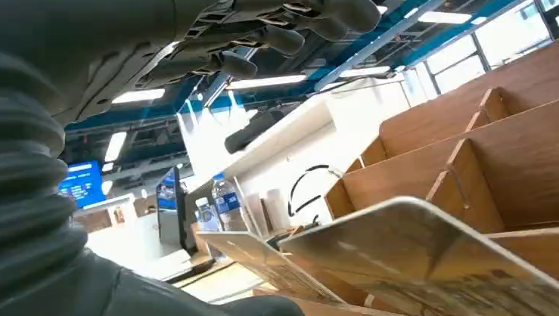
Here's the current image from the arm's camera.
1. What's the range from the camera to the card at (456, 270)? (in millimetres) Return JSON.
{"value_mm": 51}
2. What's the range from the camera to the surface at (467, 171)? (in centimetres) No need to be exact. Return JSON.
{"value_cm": 15}
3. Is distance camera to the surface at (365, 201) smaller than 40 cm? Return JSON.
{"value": true}
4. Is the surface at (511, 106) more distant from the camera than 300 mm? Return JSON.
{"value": false}
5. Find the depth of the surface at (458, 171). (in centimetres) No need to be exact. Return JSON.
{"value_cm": 15}
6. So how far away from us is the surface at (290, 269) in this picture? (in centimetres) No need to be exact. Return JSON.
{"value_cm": 12}
